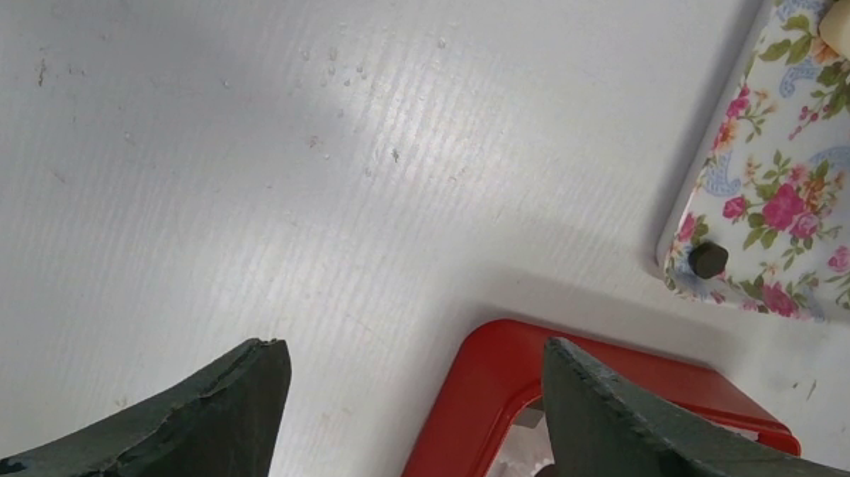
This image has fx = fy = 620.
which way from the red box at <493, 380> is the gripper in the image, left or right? left
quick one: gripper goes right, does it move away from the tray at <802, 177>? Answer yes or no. no
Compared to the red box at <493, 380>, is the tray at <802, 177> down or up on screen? up
